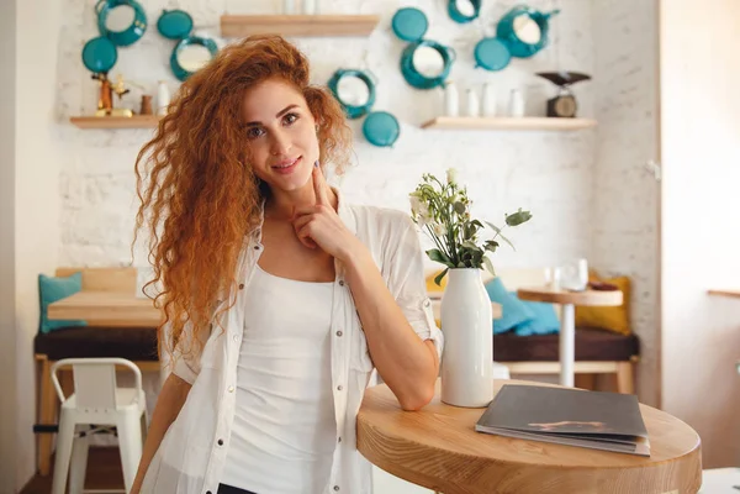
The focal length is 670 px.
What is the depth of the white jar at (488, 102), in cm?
395.9
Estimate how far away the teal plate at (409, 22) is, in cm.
398.2
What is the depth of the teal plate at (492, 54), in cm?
402.7
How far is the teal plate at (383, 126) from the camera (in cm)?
397.1
